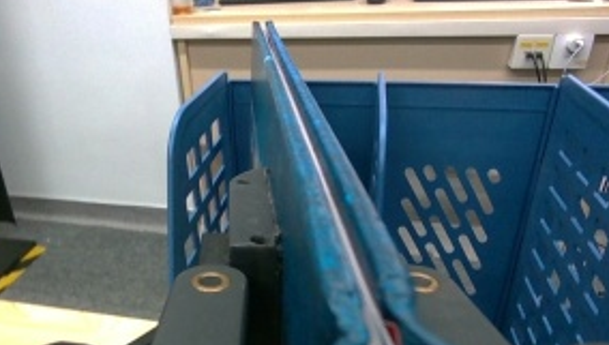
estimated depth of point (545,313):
23.4cm
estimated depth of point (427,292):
7.2cm
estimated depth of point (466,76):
132.5cm
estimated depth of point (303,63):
135.6cm
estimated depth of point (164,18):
132.1cm
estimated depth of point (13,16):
136.1cm
